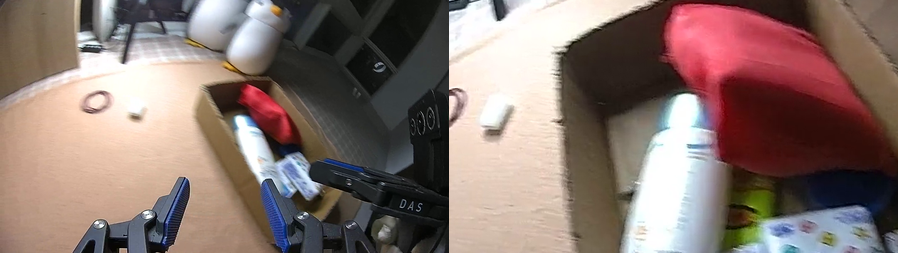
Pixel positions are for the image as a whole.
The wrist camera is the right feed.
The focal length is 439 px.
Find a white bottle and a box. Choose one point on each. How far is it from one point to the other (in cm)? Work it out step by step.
White bottle: at (669, 227), depth ≈ 20.3 cm
Box: at (584, 177), depth ≈ 23.6 cm
Gap across the image ≈ 4.8 cm
Depth gap = 23.6 - 20.3 = 3.3 cm
Distance = √(gap across the image² + depth gap²) = √(4.8² + 3.3²) = 5.8 cm
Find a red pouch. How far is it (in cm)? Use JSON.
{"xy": [769, 99], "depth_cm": 18.1}
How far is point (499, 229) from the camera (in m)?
0.31
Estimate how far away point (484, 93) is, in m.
0.39
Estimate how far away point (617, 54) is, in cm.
28.2
